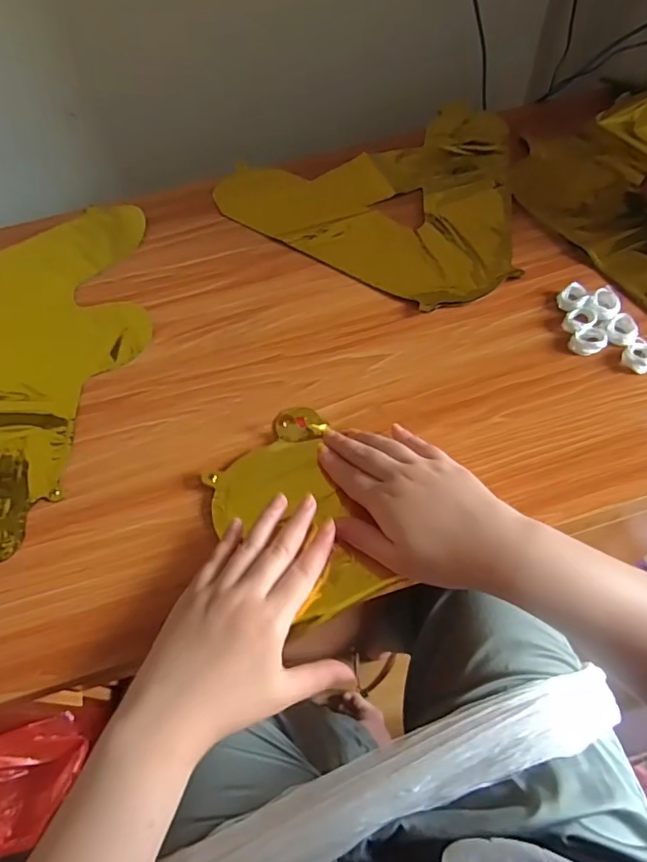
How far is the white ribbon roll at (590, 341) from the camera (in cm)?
46.0
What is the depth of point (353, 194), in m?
0.608
